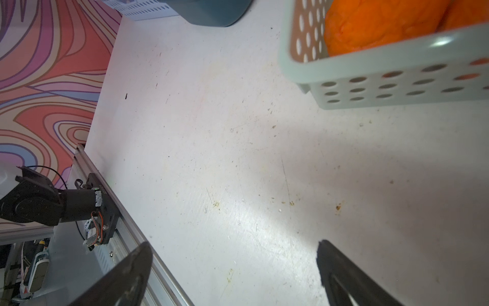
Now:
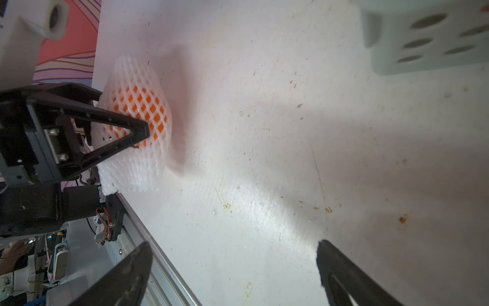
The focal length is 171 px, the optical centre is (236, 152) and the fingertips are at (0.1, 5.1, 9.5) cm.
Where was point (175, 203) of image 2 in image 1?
[170, 204]
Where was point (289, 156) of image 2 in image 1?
[266, 163]
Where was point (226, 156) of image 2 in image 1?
[218, 164]
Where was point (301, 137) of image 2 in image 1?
[274, 150]
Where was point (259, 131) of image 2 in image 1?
[244, 144]
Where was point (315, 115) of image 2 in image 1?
[284, 134]
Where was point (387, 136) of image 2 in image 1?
[328, 150]
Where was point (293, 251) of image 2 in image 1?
[266, 238]
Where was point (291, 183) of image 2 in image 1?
[266, 184]
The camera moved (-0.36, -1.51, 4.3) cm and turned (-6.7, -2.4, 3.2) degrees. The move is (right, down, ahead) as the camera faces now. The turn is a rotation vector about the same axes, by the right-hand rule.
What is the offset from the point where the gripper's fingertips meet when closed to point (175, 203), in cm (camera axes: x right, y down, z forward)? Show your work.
In image 1: (170, 204)
Lens distortion: small
With the camera's turn undone = (170, 204) rotated by (6.7, 2.4, -3.2) degrees = (182, 185)
Disparity in y = 185 - 203 = -18 px
Pixels from centre = 185 - 152 = 33 px
Depth = (focal length × move down - pixels from centre × move ahead) / disparity = (171 × (-1.51) - 33 × 4.3) / (-18) = (-258.21 - 141.9) / (-18) = -400.11 / (-18) = 22.2 cm
Right of the camera ≈ -7.8 cm
Down from the camera ≈ 6.1 cm
From the fingertips = (right, down, depth) - fingertips = (-7.8, 6.1, 22.2) - (0.1, 5.1, 9.5) = (-7.9, 1.0, 12.7) cm
Between the fingers? no
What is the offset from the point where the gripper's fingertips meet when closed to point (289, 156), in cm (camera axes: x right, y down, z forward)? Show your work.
In image 1: (266, 163)
Lens distortion: small
With the camera's turn undone = (266, 163) rotated by (6.7, 2.4, -3.2) degrees = (273, 141)
Disparity in x = 273 - 289 = -16 px
Pixels from centre = 273 - 236 = 37 px
Depth = (focal length × move right - pixels from centre × move ahead) / disparity = (171 × (-0.36) - 37 × 4.3) / (-16) = (-61.56 - 159.1) / (-16) = -220.66 / (-16) = 13.8 cm
Right of the camera = (x - centre x) × depth / focal length = (289 - 236) × 13.8 / 171 = 4.3 cm
Down from the camera = (y - centre y) × depth / focal length = (156 - 152) × 13.8 / 171 = 0.3 cm
From the fingertips = (right, down, depth) - fingertips = (4.3, 0.3, 13.8) - (0.1, 5.1, 9.5) = (4.2, -4.8, 4.3) cm
Between the fingers? no
